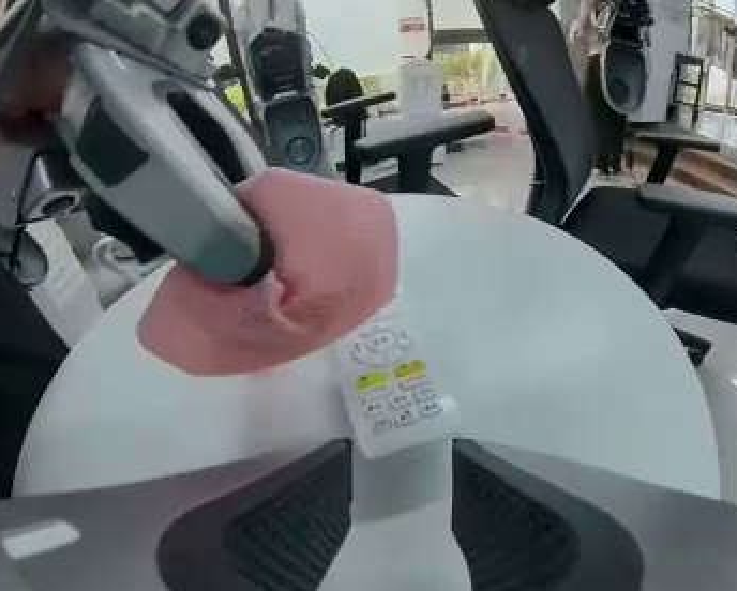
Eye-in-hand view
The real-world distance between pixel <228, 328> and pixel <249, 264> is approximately 3.1 cm.
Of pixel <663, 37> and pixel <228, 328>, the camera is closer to pixel <228, 328>.
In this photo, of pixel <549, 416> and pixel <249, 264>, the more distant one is pixel <549, 416>.
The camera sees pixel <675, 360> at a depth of 14.9 cm.
